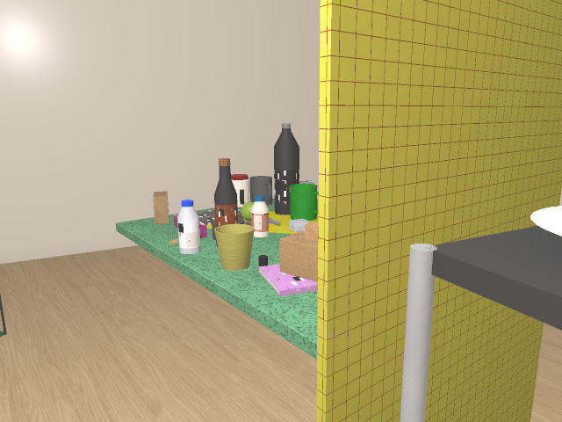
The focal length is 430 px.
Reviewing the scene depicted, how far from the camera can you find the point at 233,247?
944mm

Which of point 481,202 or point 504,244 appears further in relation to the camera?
point 481,202

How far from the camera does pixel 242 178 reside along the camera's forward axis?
1.592 m

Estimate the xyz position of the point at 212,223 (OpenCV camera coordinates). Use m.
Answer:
(-0.190, 0.036, 1.200)

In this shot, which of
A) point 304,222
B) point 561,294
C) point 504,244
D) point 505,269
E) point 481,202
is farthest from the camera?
point 304,222

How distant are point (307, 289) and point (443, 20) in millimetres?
523

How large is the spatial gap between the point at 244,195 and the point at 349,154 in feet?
3.429

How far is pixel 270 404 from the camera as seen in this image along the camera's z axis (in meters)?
1.838

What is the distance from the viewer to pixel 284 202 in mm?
1482

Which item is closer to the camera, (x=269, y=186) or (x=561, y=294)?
(x=561, y=294)

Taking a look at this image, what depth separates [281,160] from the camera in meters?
1.453

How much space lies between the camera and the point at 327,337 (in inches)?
24.42

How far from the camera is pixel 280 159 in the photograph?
4.770 ft

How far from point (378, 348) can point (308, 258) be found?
9.21 inches

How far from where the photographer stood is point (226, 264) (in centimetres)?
96.5

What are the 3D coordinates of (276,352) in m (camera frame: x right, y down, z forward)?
(-0.025, 0.740, 2.238)

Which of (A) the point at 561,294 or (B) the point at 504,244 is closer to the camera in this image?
(A) the point at 561,294

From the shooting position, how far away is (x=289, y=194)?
147.5cm

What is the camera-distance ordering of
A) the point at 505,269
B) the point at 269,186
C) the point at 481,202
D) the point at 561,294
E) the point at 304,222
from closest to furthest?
the point at 561,294 → the point at 505,269 → the point at 481,202 → the point at 304,222 → the point at 269,186

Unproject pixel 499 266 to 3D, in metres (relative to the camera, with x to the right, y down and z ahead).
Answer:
(0.126, 0.032, 0.248)

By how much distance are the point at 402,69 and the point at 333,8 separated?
0.156 metres

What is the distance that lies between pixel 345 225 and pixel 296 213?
80.5cm

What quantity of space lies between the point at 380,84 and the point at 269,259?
0.551 m
